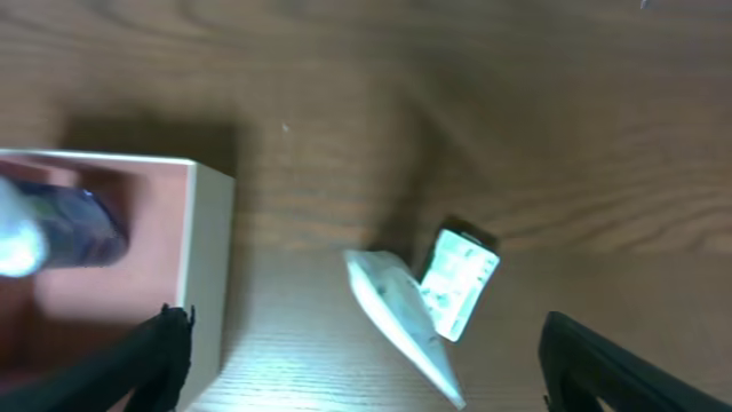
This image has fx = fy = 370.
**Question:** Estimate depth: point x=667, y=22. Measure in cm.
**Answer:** Roughly 37.3 cm.

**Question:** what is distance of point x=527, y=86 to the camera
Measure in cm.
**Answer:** Roughly 37.0 cm.

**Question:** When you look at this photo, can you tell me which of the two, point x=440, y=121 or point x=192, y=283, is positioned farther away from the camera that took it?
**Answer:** Point x=440, y=121.

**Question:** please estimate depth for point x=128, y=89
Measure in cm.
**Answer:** Roughly 37.2 cm.

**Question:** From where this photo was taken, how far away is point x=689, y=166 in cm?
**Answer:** Roughly 36.2 cm.

